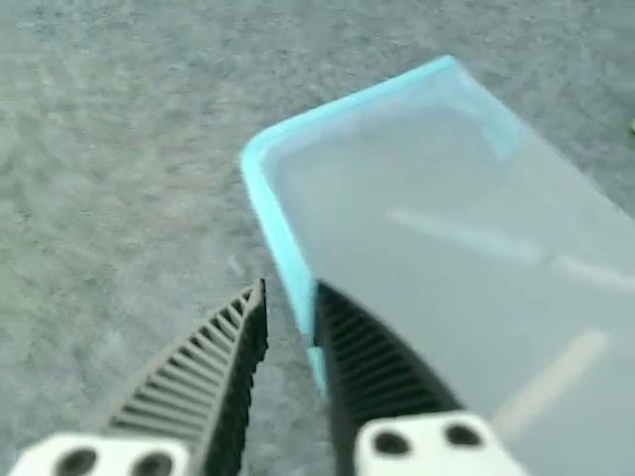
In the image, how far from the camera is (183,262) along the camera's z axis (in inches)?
8.57

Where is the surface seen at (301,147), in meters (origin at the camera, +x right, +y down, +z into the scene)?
(-0.007, -0.045, 0.221)

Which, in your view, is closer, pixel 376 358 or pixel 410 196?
pixel 376 358

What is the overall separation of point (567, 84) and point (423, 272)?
0.536 ft

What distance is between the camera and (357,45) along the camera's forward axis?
27.3 cm

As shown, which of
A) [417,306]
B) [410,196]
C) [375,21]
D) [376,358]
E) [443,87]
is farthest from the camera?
[375,21]

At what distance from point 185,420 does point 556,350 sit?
0.550ft

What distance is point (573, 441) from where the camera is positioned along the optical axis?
0.177 metres

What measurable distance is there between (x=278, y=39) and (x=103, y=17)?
4.17 inches

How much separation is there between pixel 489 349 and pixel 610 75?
20.0 cm

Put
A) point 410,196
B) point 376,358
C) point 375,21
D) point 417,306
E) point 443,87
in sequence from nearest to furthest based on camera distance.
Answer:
point 376,358, point 417,306, point 410,196, point 443,87, point 375,21

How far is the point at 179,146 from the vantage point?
241 millimetres

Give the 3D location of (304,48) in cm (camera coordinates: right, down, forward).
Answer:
(-0.7, -11.5, 27.0)

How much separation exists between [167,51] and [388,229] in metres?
0.170

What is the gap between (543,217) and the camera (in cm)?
21.9

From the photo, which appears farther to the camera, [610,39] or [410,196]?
[610,39]

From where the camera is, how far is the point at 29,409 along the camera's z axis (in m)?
0.190

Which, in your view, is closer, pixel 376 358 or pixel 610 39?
pixel 376 358

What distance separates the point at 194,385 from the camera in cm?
9.2

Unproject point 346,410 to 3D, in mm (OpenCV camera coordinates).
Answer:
(6, 32, 84)

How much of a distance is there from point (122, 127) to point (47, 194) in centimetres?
5.2

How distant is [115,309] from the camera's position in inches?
8.17

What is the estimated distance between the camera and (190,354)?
101mm
